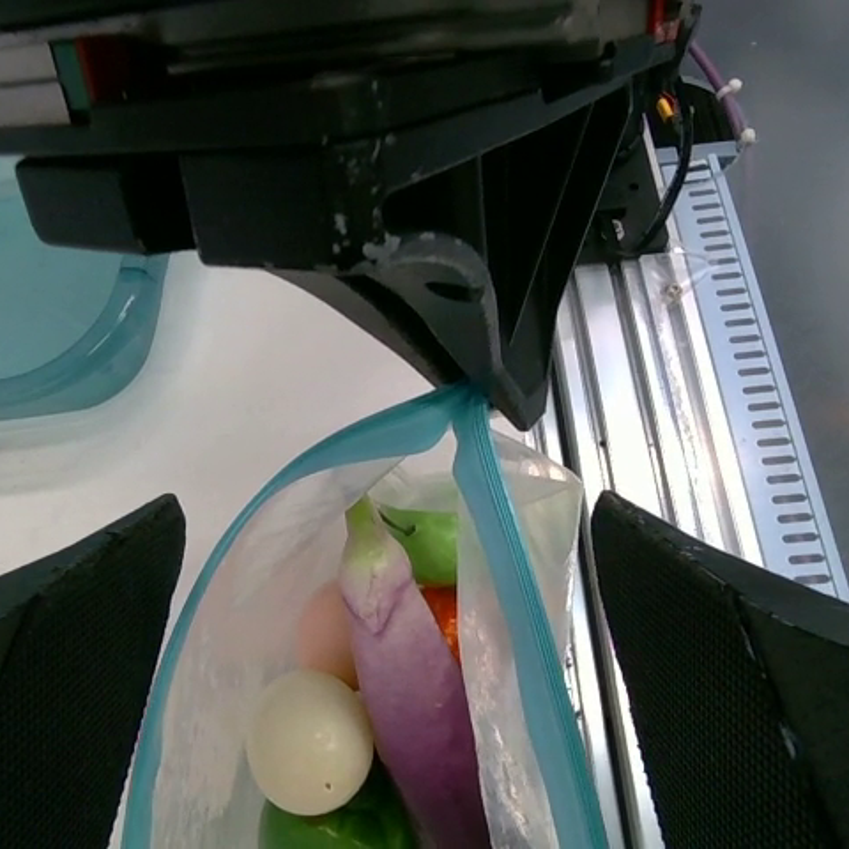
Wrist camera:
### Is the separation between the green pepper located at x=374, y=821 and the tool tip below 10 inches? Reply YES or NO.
YES

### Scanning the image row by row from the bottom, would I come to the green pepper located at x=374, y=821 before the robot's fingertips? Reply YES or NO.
YES

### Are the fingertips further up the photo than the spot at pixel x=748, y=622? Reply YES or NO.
YES

